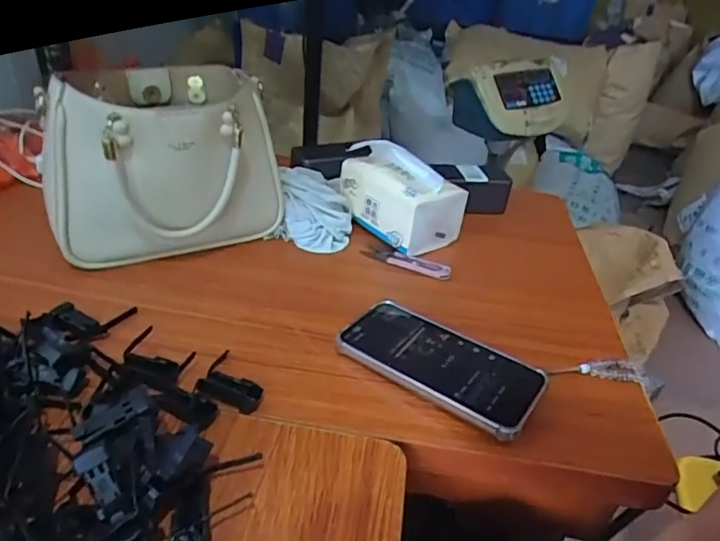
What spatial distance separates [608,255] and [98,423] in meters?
1.117

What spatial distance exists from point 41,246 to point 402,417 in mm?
405

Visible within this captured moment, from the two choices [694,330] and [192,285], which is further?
[694,330]

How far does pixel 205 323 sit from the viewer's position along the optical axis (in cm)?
47.8

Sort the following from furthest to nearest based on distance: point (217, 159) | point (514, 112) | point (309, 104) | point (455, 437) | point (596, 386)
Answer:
point (309, 104) > point (514, 112) > point (217, 159) > point (596, 386) > point (455, 437)

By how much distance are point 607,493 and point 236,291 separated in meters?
0.365

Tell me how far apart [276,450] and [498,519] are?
0.827 feet

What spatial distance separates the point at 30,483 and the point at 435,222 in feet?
1.431

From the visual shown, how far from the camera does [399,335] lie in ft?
1.524

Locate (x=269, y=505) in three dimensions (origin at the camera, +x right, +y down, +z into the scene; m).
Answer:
(-0.058, 0.150, 0.337)

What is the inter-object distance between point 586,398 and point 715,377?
127.8 centimetres

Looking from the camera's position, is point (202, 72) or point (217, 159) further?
point (202, 72)

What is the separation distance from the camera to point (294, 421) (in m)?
0.396

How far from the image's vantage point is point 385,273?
0.572m

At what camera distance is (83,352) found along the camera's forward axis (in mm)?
394

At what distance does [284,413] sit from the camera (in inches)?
15.81

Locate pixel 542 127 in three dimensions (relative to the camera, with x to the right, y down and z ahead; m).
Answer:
(0.377, -0.295, 1.087)

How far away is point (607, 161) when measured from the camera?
203.6 cm

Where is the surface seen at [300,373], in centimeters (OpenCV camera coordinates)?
(-5.0, 8.6, 44.0)

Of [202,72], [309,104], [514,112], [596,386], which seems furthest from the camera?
[309,104]

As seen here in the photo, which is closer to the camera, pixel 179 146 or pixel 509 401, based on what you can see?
pixel 509 401

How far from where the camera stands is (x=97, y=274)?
51.3 centimetres

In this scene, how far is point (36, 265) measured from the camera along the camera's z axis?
1.691ft
